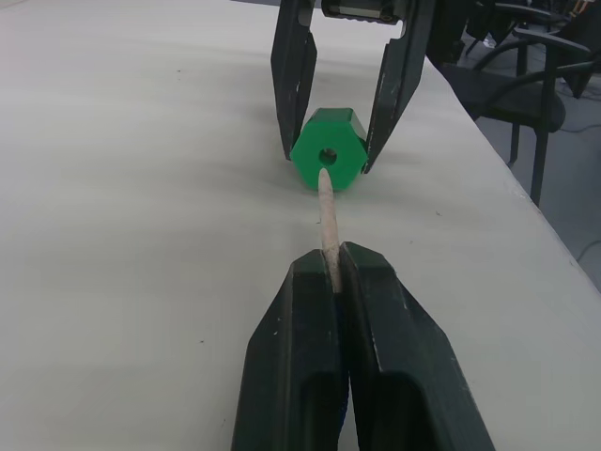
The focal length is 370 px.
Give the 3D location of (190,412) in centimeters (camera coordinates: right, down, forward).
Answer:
(-2.5, 4.2, 8.2)

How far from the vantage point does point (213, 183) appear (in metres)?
0.143

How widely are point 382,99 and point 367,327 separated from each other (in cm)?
9.7

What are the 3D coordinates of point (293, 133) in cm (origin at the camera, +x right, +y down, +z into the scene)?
(-0.3, -3.5, 14.3)

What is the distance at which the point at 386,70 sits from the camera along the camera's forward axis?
0.134 metres

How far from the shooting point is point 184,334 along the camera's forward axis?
95mm

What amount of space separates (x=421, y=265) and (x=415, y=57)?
74 mm

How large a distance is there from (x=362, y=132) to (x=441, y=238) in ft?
0.168

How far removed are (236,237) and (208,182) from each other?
3.3 cm

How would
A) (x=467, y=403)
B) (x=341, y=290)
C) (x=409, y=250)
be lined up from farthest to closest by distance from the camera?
1. (x=409, y=250)
2. (x=341, y=290)
3. (x=467, y=403)

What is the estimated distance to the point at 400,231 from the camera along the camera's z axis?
0.136 meters

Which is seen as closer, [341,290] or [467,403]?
[467,403]

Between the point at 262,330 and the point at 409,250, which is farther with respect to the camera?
the point at 409,250

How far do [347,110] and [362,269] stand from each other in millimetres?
86

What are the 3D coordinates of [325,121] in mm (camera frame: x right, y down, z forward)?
(9, -37, 134)

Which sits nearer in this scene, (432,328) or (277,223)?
(432,328)

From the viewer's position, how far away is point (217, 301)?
0.102 meters

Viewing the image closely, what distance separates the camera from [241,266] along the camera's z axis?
4.44 inches

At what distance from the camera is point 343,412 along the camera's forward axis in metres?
0.062

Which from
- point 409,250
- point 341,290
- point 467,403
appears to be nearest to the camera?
point 467,403

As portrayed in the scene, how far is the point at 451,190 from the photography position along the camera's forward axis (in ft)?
0.524

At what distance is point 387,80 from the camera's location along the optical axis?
0.134 meters
